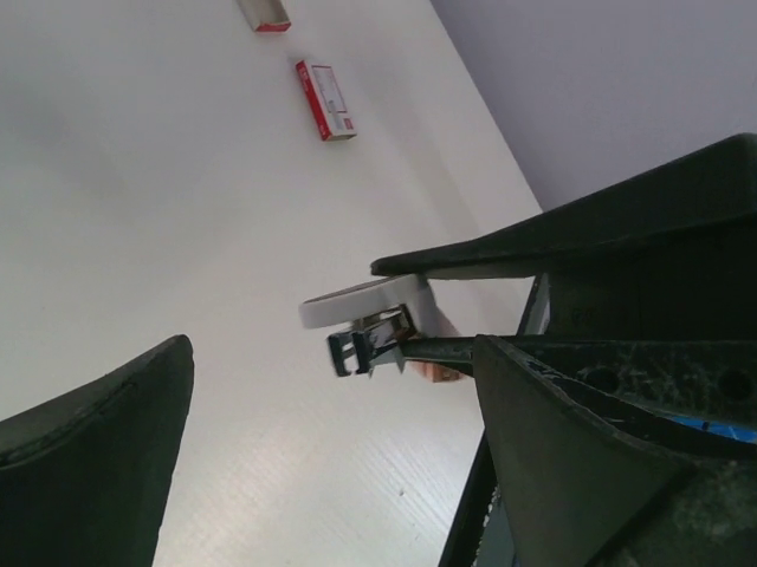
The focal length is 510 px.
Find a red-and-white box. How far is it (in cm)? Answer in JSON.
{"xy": [316, 76], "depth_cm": 42.6}
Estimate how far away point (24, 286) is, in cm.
24.7
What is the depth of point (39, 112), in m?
0.272
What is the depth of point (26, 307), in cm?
24.6
